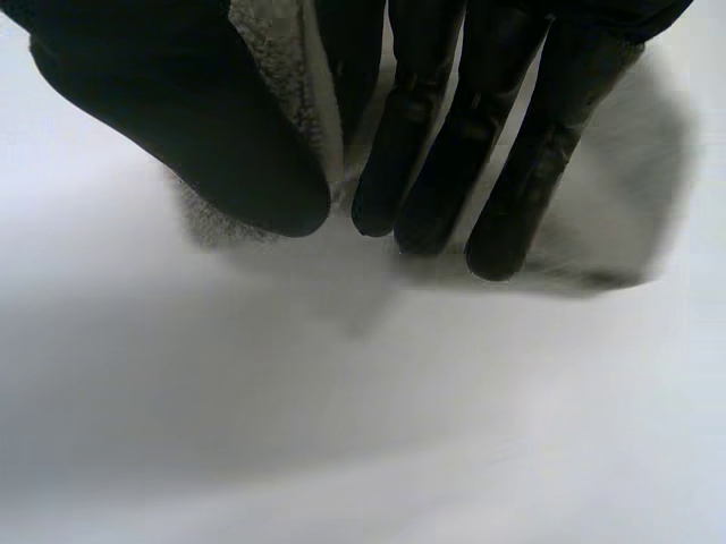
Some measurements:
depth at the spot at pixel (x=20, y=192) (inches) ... 11.2
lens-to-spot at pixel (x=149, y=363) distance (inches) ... 11.0
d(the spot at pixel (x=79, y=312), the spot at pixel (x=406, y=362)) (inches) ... 8.5
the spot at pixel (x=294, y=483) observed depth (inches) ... 11.1
